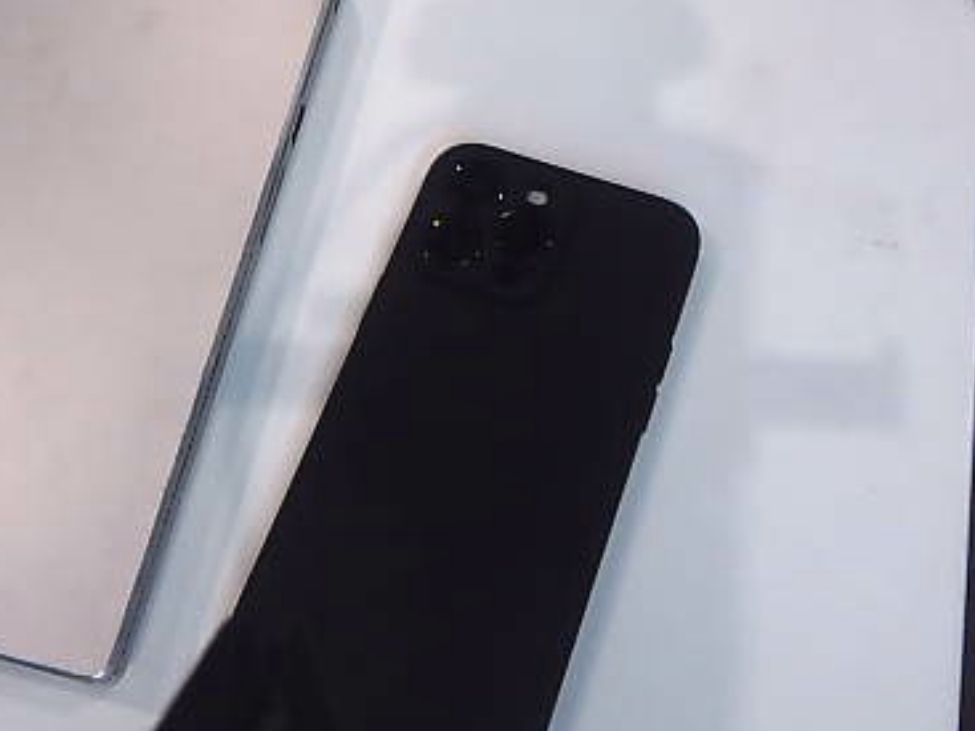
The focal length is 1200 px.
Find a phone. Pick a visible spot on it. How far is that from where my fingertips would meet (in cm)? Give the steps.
Where the fingertips would meet: at (269, 674), depth ≈ 9.6 cm
Phone: at (429, 559), depth ≈ 30.2 cm
Forward = object depth - fingertip depth = 30.2 - 9.6 = 20.6 cm
Right of the fingertips ≈ 2.1 cm
Down from the fingertips ≈ 5.2 cm
Distance = sqrt(forward^2 + right^2 + down^2) = sqrt(20.6^2 + 2.1^2 + 5.2^2) = 21.3 cm
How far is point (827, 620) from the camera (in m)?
0.296
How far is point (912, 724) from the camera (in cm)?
28.4
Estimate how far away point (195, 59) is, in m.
0.364
